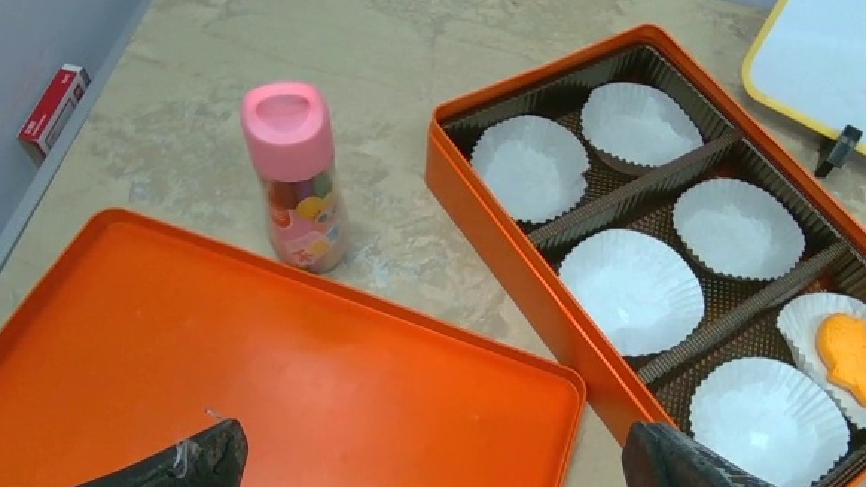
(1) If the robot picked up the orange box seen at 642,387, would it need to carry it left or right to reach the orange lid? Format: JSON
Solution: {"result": "left"}
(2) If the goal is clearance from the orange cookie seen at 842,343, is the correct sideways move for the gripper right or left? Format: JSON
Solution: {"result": "left"}
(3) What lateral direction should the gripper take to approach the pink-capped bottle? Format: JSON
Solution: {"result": "left"}
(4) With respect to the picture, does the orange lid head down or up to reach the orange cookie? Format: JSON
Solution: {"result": "up"}
